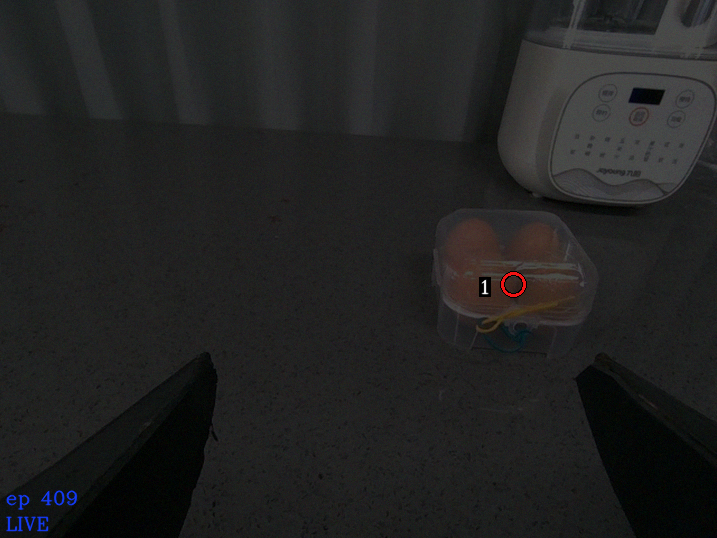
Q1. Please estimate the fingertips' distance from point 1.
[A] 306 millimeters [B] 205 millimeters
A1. [B]

